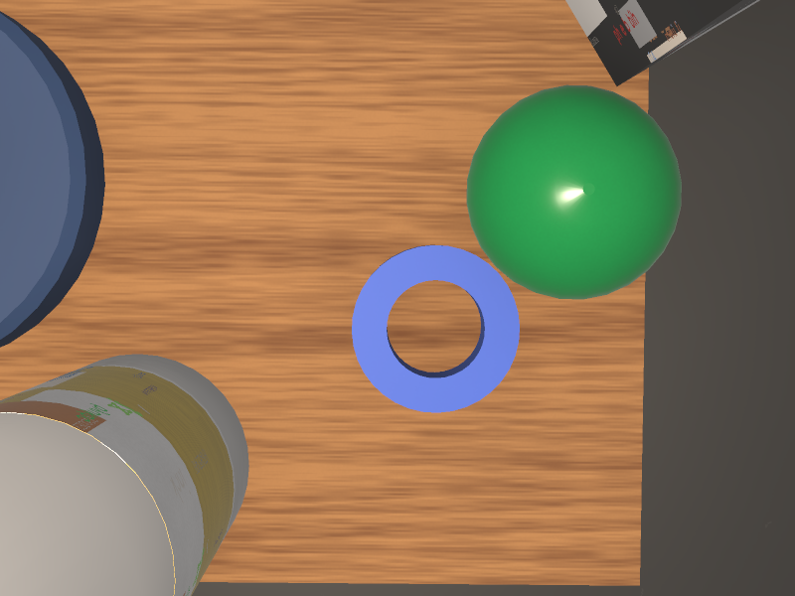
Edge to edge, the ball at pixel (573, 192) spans 0.064 m.
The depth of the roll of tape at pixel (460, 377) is 0.424 m.
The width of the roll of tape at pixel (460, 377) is 0.054 m.
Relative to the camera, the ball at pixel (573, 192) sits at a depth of 0.374 m.
